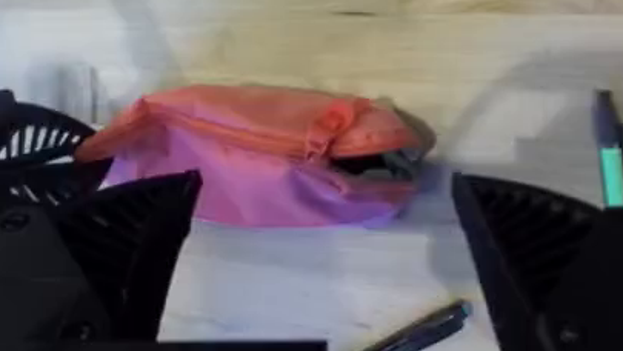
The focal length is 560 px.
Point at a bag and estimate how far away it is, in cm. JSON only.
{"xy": [305, 156], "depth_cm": 29.8}
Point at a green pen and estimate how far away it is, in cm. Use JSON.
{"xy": [609, 127], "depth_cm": 32.2}
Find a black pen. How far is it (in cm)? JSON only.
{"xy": [442, 324], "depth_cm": 35.4}
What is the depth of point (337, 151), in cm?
29.7
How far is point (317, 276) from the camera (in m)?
0.39
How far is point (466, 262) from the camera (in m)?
0.36
